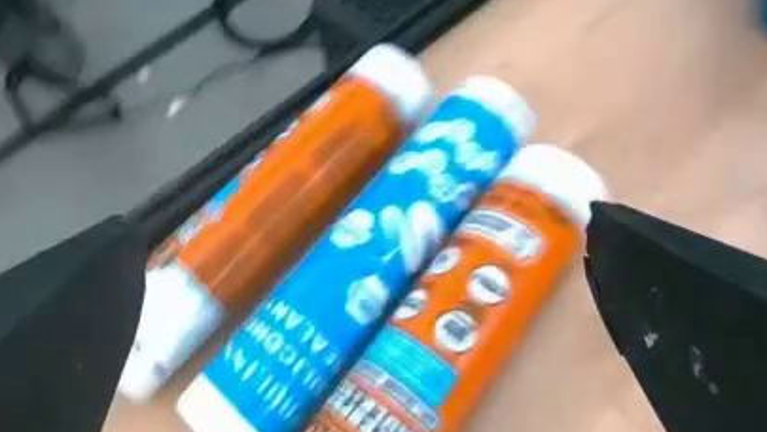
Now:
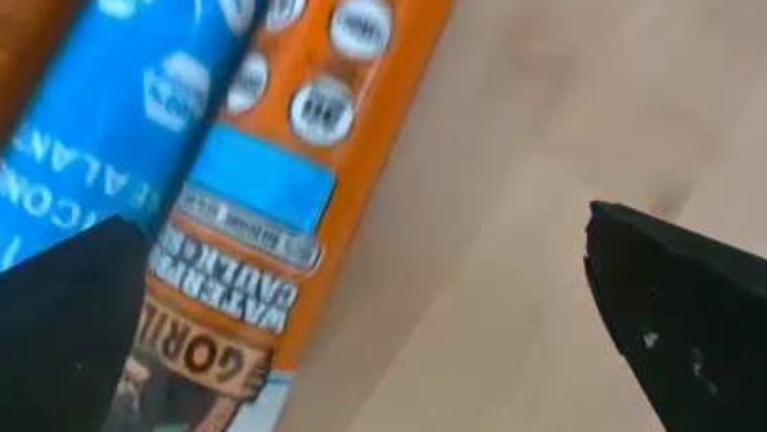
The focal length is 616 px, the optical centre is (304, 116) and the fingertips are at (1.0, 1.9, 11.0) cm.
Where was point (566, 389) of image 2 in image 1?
out of view
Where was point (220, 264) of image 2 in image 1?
[375, 410]
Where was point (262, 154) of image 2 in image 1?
[413, 349]
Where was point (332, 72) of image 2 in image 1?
[466, 309]
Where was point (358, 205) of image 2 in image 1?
[471, 401]
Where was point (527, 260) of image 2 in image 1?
out of view
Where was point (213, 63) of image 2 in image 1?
[392, 287]
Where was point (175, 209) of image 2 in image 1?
[353, 369]
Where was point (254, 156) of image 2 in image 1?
[408, 349]
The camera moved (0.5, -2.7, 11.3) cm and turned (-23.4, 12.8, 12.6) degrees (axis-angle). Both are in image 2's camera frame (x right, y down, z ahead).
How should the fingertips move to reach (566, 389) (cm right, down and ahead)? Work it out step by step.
In image 1: out of view, so can't triangulate
Depth ~ 17.7 cm
Right of the camera = (x - centre x) * depth / focal length = (566 - 304) * 17.7 / 616 = 7.5 cm
Down from the camera = (y - centre y) * depth / focal length = (389 - 116) * 17.7 / 616 = 7.8 cm
From the fingertips = (right, down, depth) - fingertips = (7.5, 7.8, 17.7) - (1.0, 1.9, 11.0) = (6.5, 5.9, 6.7) cm
Would closing now pinch that exact spot? no
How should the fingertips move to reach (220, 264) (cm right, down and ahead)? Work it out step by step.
In image 1: (375, 410)
Lens distortion: small
With the camera's turn undone = (375, 410) rotated by (23.4, -12.8, -12.6) degrees = (266, 133)
Shift in y = 133 - 264 = -131 px
Pixels from centre = 133 - 116 = 17 px
Depth = (focal length * move down - pixels from centre * move ahead) / shift = (616 * (-2.7) - 17 * 11.3) / (-131) = (-1663.2 - 192.1) / (-131) = -1855.3 / (-131) = 14.2 cm
Right of the camera = (x - centre x) * depth / focal length = (220 - 304) * 14.2 / 616 = -1.9 cm
Down from the camera = (y - centre y) * depth / focal length = (264 - 116) * 14.2 / 616 = 3.4 cm
From the fingertips = (right, down, depth) - fingertips = (-1.9, 3.4, 14.2) - (1.0, 1.9, 11.0) = (-2.9, 1.5, 3.2) cm
Would closing now pinch that exact spot? no
